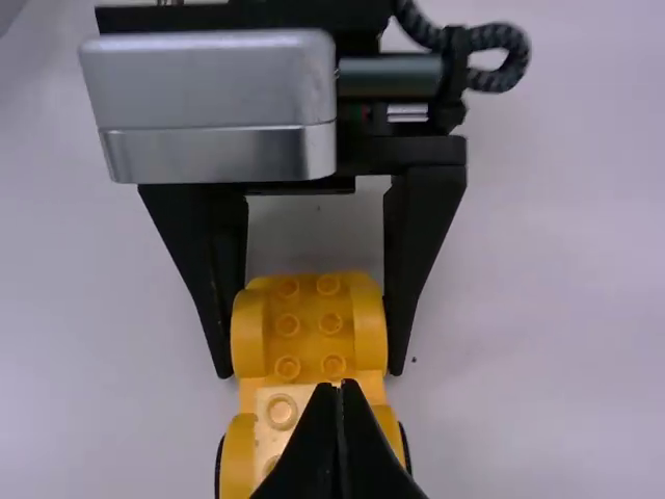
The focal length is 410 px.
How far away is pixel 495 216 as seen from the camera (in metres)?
0.219

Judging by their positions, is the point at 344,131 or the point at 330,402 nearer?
the point at 330,402

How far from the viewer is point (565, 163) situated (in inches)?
9.51

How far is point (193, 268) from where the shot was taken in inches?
5.52

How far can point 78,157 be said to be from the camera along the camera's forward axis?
23.7 cm

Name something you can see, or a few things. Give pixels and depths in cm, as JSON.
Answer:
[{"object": "pale block", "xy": [280, 404], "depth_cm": 13.8}]

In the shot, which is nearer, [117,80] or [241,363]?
[117,80]

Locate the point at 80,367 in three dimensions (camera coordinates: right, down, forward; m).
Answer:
(-0.107, 0.048, 0.170)

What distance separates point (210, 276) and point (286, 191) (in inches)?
2.43

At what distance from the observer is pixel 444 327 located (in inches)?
7.21

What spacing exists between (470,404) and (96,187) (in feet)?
0.721

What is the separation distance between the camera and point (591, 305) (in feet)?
0.625

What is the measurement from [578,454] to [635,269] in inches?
3.98

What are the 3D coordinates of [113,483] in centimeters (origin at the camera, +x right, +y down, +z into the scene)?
(-8.0, 8.4, 14.7)

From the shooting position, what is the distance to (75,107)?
0.262 metres

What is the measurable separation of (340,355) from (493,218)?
0.121 meters

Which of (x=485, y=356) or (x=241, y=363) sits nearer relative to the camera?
(x=241, y=363)

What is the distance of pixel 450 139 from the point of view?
12.6 centimetres
